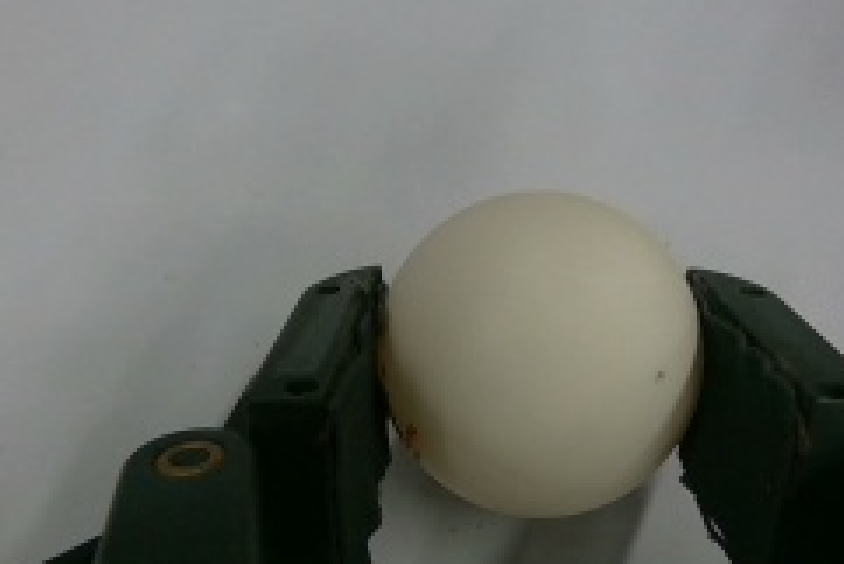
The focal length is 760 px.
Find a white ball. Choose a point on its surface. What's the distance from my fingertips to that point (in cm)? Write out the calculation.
Where the fingertips would meet: at (526, 355), depth ~ 11.4 cm
White ball: at (541, 324), depth ~ 7.0 cm
Ahead = object depth - fingertip depth = 7.0 - 11.4 = -4.4 cm
Right of the fingertips ~ -0.2 cm
Down from the fingertips ~ -0.6 cm
Straight-line distance = sqrt(ahead**2 + right**2 + down**2) = sqrt((-4.4)**2 + (-0.2)**2 + (-0.6)**2) = 4.4 cm
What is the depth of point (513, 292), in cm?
7.1
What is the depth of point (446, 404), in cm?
7.2
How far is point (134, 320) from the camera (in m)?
0.124
